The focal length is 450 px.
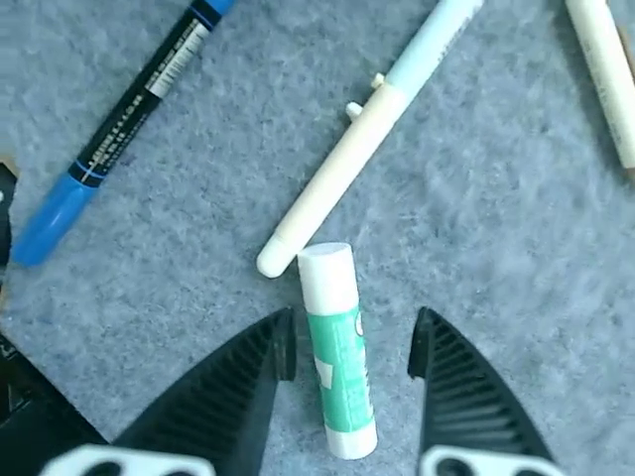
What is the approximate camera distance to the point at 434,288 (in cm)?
17.4

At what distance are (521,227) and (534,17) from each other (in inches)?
2.89

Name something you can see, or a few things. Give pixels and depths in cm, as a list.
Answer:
- cream pen [367, 130]: 15.2 cm
- beige pen [607, 80]: 15.1 cm
- blue marker [110, 130]: 15.0 cm
- glue stick [337, 358]: 16.0 cm

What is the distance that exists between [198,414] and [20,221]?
0.414ft

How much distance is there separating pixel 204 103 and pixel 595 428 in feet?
0.67

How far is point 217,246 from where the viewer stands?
0.560 ft

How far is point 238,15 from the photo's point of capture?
15.3 centimetres

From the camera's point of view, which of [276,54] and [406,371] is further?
[406,371]

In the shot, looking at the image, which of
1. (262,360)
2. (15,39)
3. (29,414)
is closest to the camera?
(262,360)

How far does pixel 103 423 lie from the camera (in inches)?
7.28

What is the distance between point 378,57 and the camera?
0.16m

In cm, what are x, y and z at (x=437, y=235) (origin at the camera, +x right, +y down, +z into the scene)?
(4.1, -0.1, 16.9)

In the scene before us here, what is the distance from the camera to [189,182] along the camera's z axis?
165 millimetres

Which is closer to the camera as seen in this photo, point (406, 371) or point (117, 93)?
point (117, 93)

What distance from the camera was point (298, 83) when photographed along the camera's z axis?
0.518ft

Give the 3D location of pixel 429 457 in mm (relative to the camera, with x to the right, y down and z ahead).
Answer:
(17, 37, 76)

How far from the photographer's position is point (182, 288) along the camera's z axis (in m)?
0.17
